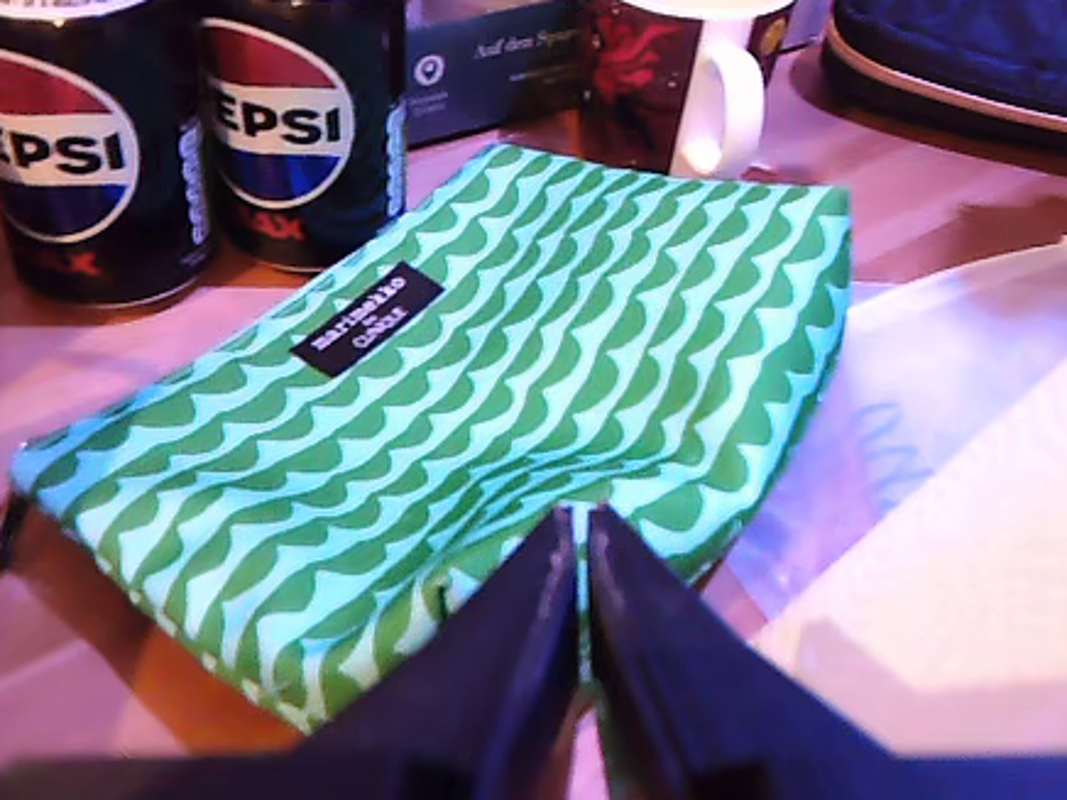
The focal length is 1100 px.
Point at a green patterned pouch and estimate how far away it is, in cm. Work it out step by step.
Pixel: (475, 407)
Endpoints: (170, 634), (848, 204)
Apparent size = √((848 - 170)² + (634 - 204)²) = 803 px
True size ≈ 22.1 cm
Distance = focal length · true size / apparent size = 1100 · 22.1 / 803 = 30.3 cm
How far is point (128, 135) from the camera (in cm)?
31.7
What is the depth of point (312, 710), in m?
0.22
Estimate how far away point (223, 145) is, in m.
0.35
